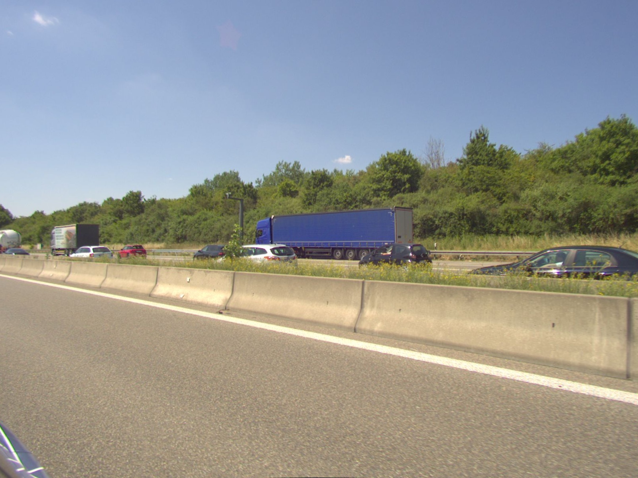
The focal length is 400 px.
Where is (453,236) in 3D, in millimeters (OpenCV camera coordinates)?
(12764, -236, 37734)

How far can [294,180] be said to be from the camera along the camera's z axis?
77337 mm

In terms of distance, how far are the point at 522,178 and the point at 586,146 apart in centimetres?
583

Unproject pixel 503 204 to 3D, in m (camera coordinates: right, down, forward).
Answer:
(16.33, -2.93, 35.21)

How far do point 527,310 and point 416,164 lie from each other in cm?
4706

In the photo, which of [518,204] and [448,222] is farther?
[448,222]

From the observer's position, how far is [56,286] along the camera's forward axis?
48.0 ft

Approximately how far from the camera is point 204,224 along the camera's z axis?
209 ft

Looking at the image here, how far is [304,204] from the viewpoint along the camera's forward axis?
56789 millimetres

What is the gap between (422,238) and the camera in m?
39.6

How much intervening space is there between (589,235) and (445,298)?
3154 cm

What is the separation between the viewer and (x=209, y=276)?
944 centimetres

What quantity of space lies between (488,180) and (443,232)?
657cm

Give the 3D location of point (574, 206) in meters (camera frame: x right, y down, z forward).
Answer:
(19.77, -2.47, 30.76)

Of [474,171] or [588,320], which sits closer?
[588,320]

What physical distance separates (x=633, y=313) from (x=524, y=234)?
32.7 meters

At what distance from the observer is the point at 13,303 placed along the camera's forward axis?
10.3 m

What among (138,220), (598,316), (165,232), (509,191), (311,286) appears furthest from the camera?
(138,220)

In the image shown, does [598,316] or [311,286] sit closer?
[598,316]

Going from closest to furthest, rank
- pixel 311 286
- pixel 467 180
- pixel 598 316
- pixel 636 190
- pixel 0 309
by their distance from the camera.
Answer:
pixel 598 316 < pixel 311 286 < pixel 0 309 < pixel 636 190 < pixel 467 180

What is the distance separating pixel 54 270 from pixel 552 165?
41032mm

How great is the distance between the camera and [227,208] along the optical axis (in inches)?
2626

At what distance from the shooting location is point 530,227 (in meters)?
33.5
